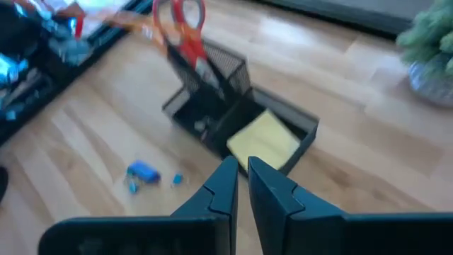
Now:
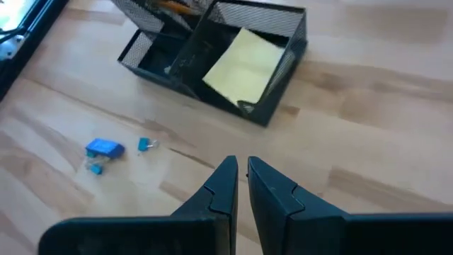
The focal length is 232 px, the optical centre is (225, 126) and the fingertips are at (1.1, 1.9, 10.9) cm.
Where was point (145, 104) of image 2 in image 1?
[180, 145]
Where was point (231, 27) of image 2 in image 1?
[258, 105]
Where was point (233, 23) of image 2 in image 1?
[260, 103]
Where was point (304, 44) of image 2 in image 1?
[313, 138]
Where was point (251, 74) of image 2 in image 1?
[269, 151]
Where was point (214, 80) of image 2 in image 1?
[236, 147]
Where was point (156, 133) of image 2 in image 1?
[190, 172]
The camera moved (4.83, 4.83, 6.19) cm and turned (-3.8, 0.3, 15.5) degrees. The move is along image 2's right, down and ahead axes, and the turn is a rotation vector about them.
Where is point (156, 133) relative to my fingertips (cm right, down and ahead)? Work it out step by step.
Same point in image 1: (190, 172)
Lens distortion: small
Corrected for the turn = (190, 172) rotated by (3.8, -0.3, -15.5) degrees = (201, 164)
Shift in x = 201 - 156 = 45 px
Pixels from centre = 201 - 225 = -24 px
Depth = (focal length · move right - pixels from centre · move ahead) / shift = (232 · 4.83 - (-24) · 6.19) / 45 = (1120.56 - (-148.56)) / 45 = 1269.12 / 45 = 28.2 cm
Right of the camera = (x - centre x) · depth / focal length = (156 - 225) · 28.2 / 232 = -8.4 cm
Down from the camera = (y - centre y) · depth / focal length = (133 - 126) · 28.2 / 232 = 0.9 cm
Offset = (right, down, depth) - fingertips = (-8.4, 0.9, 28.2) - (1.1, 1.9, 10.9) = (-9.5, -1.0, 17.3) cm
If I closed now, would that point be between the fingertips? no
